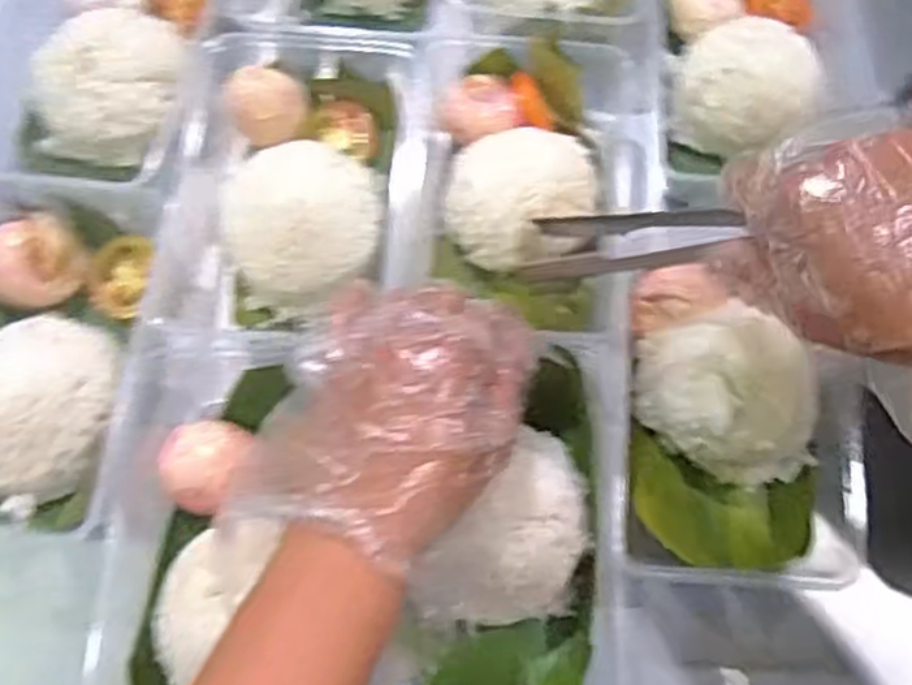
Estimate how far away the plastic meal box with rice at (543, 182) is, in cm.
51.5
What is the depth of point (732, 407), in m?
0.440
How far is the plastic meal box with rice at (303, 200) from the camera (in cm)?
50.2
